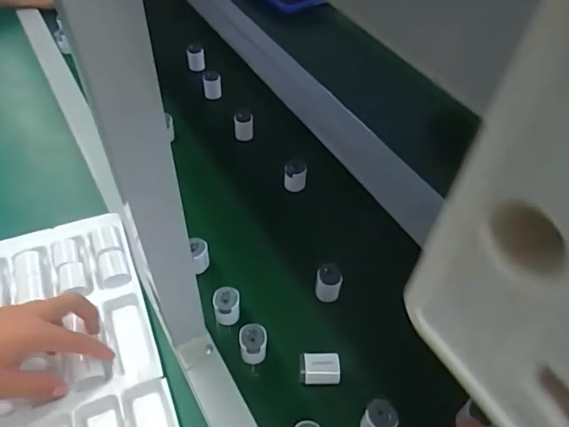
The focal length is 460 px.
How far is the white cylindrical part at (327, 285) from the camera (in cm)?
56.6
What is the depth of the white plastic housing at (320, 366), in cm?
50.3
